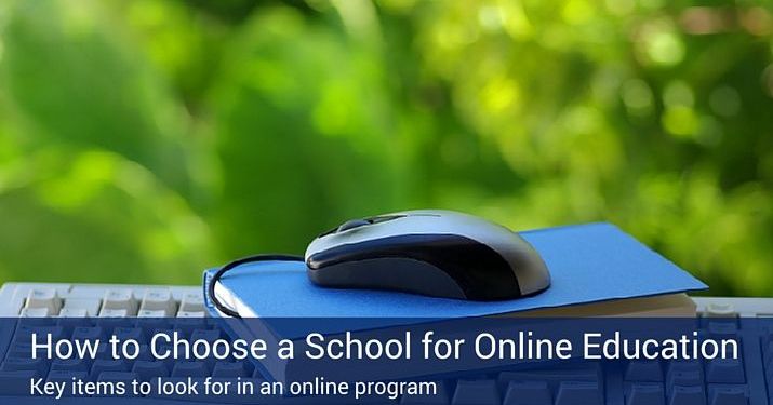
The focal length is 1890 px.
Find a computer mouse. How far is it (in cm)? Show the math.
Location: (428, 257)
Edges: (307, 248), (545, 266)
Size in the image = sqrt((545 - 307)^2 + (266 - 248)^2) = 239 px
Real size: about 10.0 cm
Distance from the camera = focal length * real size / size in the image = 1890 * 10.0 / 239 = 79.1 cm
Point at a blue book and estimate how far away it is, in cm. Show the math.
Location: (372, 310)
Edges: (212, 314), (696, 280)
Size in the image = sqrt((696 - 212)^2 + (314 - 280)^2) = 485 px
Real size: about 20.5 cm
Distance from the camera = focal length * real size / size in the image = 1890 * 20.5 / 485 = 79.9 cm
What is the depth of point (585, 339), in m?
0.78
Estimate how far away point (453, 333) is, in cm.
76.6
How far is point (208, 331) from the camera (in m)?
0.80
